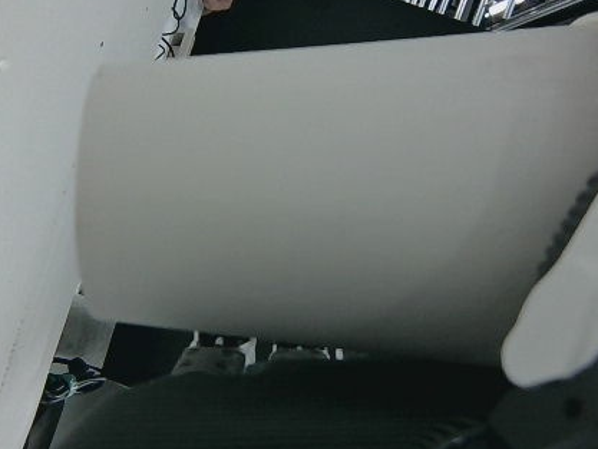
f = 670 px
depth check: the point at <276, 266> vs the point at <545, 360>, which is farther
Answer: point at <276, 266>
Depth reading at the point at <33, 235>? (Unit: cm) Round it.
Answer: 42
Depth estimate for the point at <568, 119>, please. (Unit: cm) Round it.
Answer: 10
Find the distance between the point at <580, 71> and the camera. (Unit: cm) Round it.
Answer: 10
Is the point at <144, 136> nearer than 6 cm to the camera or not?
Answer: no
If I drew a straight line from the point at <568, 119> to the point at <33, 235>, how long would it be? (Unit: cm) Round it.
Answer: 38
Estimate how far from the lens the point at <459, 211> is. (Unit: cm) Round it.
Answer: 10
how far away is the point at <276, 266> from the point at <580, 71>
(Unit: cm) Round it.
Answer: 6
